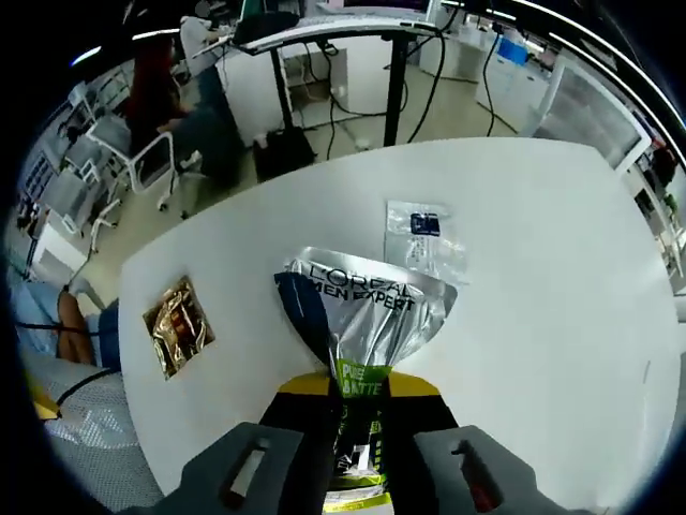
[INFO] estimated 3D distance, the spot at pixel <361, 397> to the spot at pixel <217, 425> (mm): 100
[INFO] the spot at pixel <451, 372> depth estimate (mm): 117
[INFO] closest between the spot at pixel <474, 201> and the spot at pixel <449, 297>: spot at pixel <449, 297>
